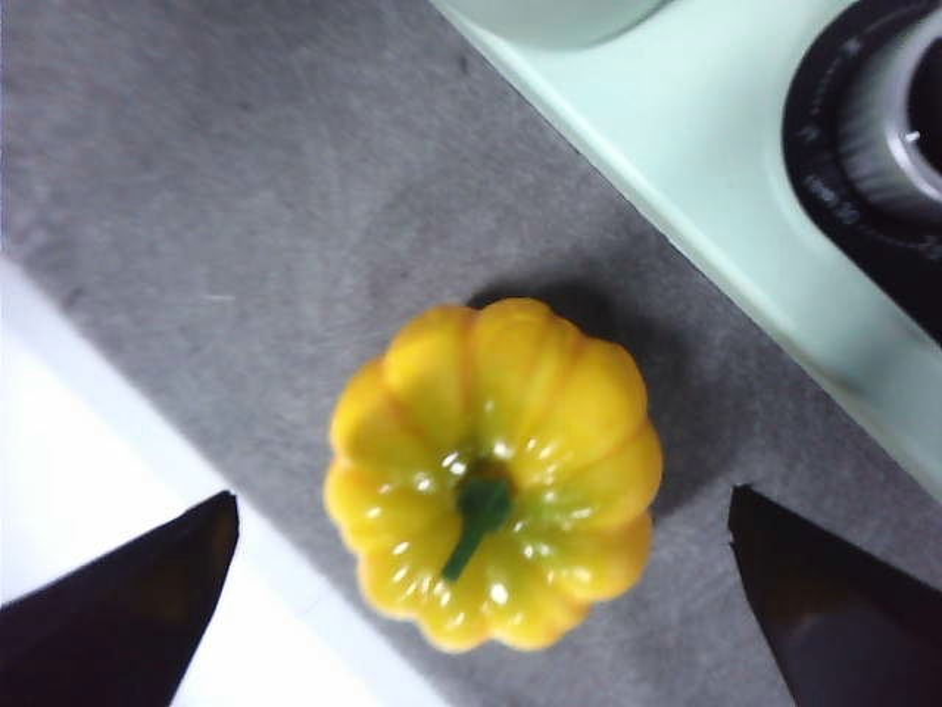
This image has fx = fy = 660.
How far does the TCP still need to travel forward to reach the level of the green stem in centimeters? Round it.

2 centimeters.

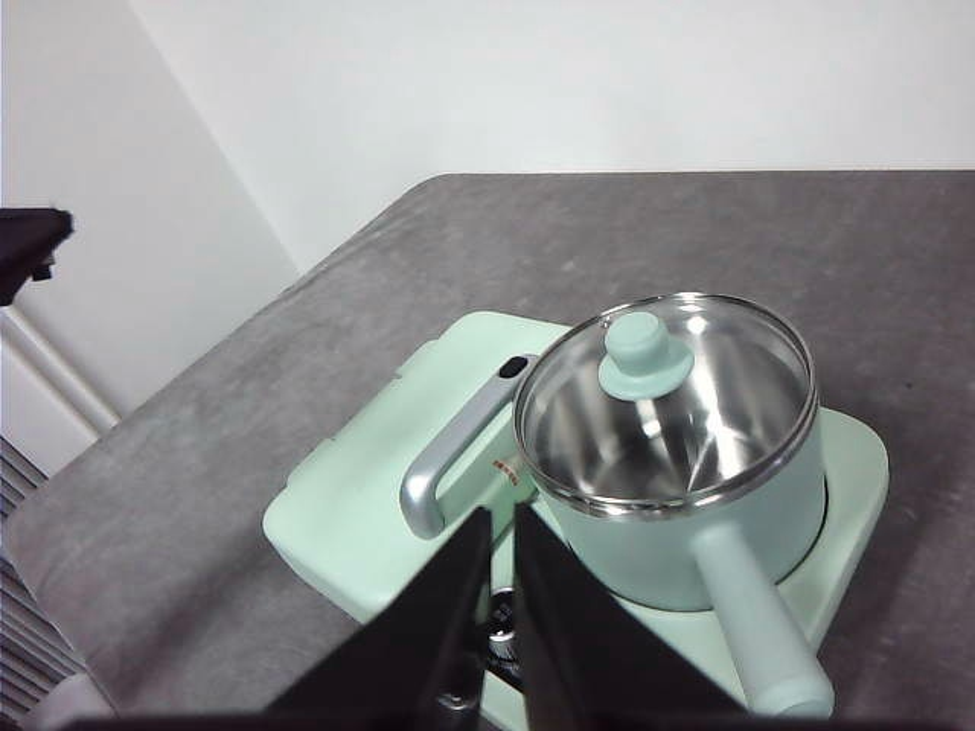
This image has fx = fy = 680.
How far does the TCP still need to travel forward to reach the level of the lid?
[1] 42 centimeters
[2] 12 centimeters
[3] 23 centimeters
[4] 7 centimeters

[3]

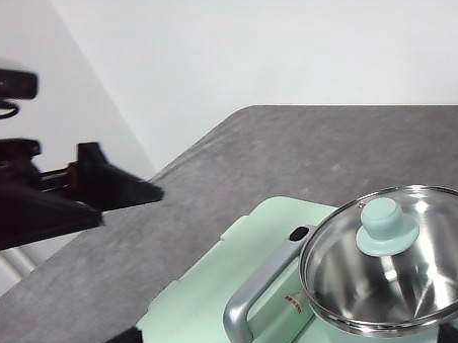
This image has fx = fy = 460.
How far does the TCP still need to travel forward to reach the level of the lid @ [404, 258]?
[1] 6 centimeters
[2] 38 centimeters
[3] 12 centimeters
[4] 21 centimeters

[4]

